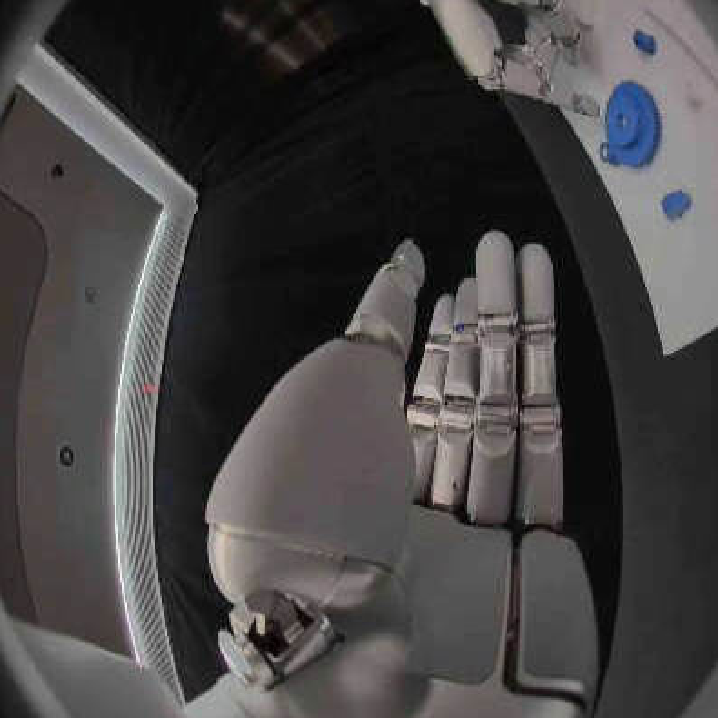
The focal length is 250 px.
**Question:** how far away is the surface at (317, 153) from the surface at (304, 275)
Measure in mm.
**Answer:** roughly 572 mm

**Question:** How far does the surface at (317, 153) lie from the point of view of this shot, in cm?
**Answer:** I'd estimate 104.8 cm.

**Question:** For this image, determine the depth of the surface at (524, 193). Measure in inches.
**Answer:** About 22.5 in.

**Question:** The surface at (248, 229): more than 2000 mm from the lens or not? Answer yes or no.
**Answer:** no

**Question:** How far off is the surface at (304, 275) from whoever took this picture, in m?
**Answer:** Somewhere near 0.873 m.

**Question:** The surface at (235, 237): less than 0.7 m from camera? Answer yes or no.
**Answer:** no

